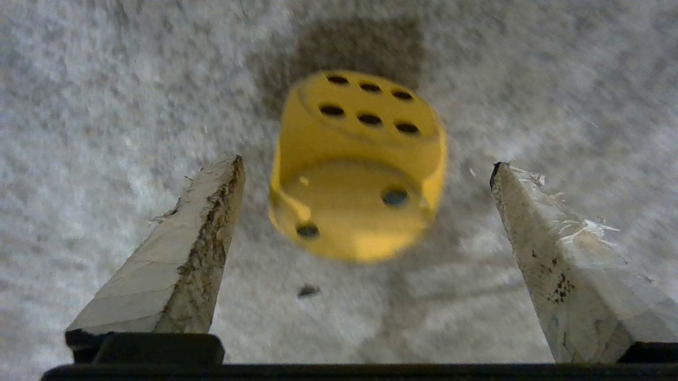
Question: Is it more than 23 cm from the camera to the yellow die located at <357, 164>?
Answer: No.

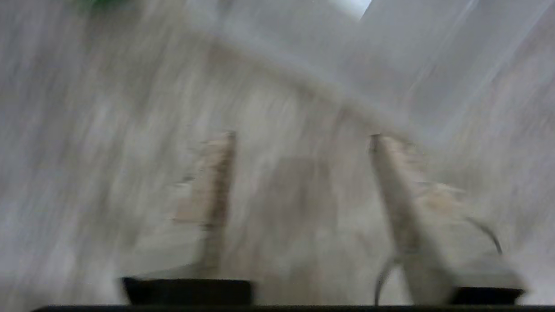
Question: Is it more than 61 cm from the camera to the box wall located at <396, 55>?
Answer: No.

